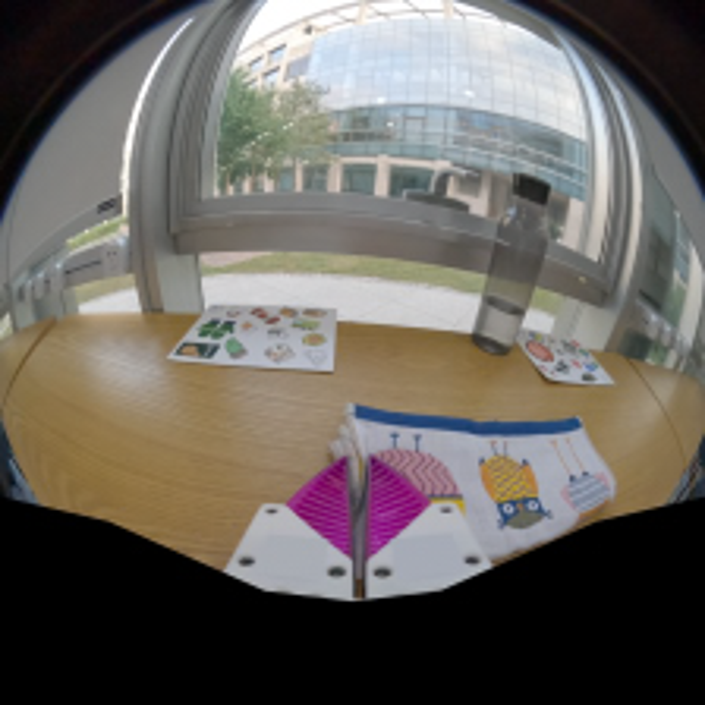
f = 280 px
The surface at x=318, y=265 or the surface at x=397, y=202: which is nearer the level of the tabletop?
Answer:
The surface at x=318, y=265.
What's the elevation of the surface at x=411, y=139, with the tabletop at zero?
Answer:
28.8 centimeters.
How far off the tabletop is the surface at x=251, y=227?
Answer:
12.3 centimeters.
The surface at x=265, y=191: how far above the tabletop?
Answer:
18.0 centimeters.
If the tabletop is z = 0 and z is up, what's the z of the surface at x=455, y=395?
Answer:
0.0 centimeters.
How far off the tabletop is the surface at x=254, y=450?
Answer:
0.0 centimeters.
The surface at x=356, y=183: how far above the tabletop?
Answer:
19.6 centimeters.
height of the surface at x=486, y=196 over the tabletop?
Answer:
21.3 centimeters.
